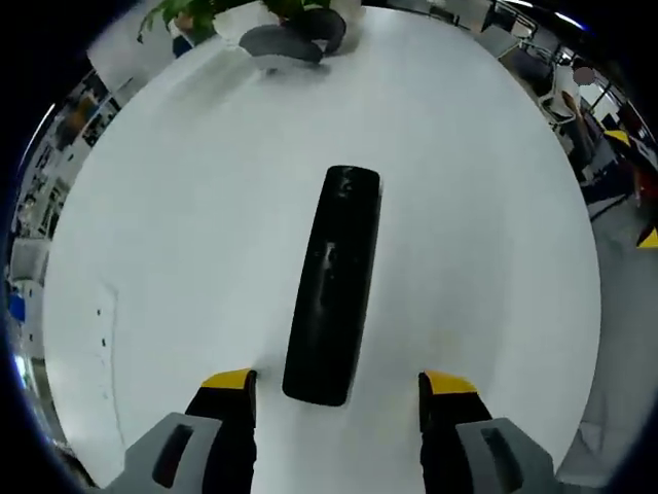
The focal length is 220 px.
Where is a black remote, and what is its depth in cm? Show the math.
Position in the image: (334, 288)
Edge pixels: (300, 279), (368, 291)
Apparent size = √((368 - 300)² + (291 - 279)²) = 69 px
Real size ≈ 4.2 cm
Depth = focal length × real size / apparent size = 220 × 4.2 / 69 = 13.4 cm
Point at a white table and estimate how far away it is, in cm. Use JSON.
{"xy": [186, 227], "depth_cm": 15.1}
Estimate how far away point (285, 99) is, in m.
0.189
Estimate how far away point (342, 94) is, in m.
0.190
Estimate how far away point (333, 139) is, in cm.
17.0
